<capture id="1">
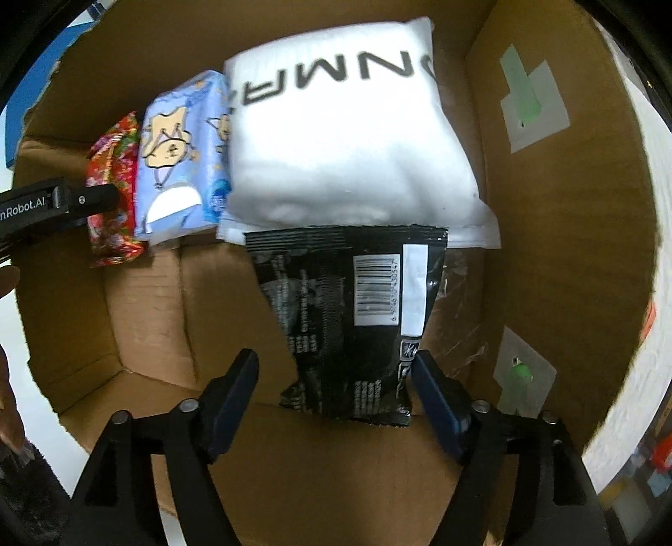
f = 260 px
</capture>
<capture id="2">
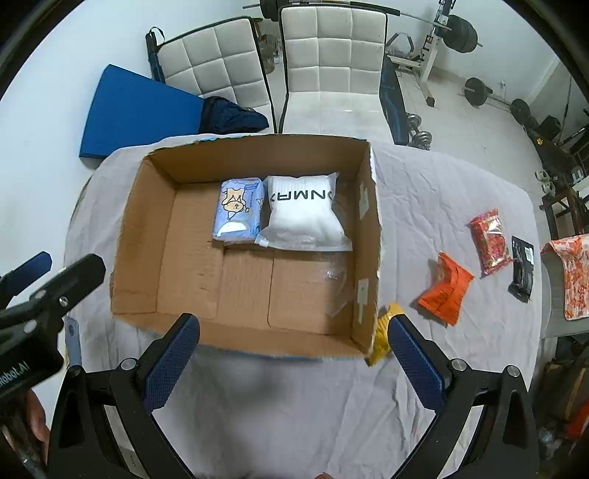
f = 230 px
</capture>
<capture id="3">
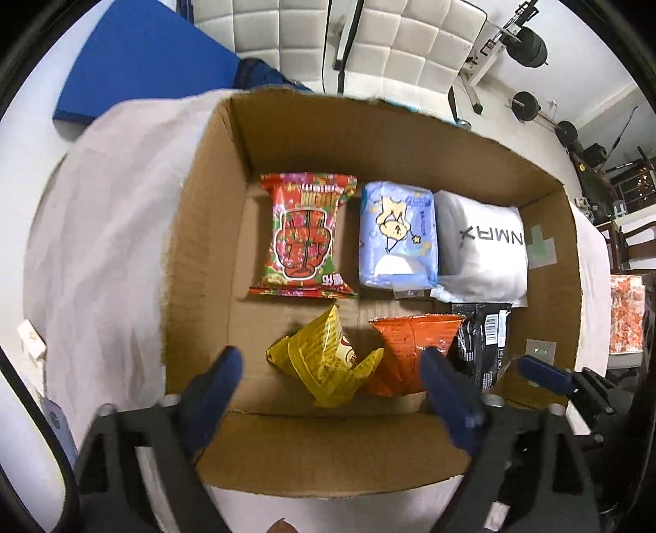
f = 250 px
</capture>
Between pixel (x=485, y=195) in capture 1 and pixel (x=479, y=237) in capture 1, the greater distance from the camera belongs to pixel (x=485, y=195) in capture 1.
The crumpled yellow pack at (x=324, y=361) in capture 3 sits 17 cm from the camera.
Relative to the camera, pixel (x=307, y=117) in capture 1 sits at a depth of 7 cm.
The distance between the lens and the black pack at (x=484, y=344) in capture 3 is 21 cm.
